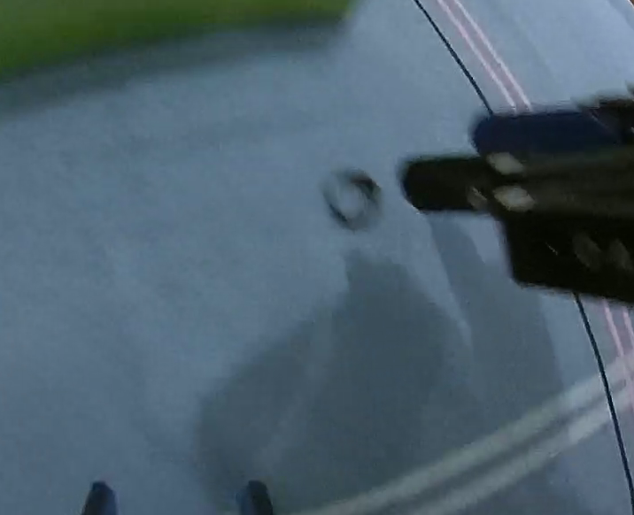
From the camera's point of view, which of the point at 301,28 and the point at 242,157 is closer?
the point at 242,157

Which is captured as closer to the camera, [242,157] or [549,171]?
[549,171]

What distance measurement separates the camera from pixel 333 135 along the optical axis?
22.0 cm

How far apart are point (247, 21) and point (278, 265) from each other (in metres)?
0.114

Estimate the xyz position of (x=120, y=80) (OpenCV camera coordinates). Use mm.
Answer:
(-72, -72, 197)

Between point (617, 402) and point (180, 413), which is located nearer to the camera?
point (180, 413)

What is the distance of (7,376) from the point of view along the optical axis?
14.0 centimetres

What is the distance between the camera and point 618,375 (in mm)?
233

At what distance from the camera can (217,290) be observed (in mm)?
175

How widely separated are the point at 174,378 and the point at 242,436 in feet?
0.091

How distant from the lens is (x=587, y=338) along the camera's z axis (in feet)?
0.762

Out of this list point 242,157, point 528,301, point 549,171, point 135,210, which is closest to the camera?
point 549,171

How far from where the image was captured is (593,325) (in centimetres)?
23.7

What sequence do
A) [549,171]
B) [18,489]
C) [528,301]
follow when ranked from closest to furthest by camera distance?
[549,171] → [18,489] → [528,301]

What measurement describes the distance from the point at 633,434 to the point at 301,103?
215 mm

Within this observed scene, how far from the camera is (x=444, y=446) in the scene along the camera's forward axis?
0.602 feet

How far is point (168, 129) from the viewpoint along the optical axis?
7.66 inches

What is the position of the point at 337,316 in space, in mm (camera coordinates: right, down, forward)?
(7, 20, 187)

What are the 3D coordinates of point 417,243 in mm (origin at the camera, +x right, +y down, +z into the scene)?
(40, -6, 213)

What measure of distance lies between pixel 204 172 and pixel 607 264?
0.140 metres

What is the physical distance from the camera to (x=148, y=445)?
148 mm

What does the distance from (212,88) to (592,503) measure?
0.235m
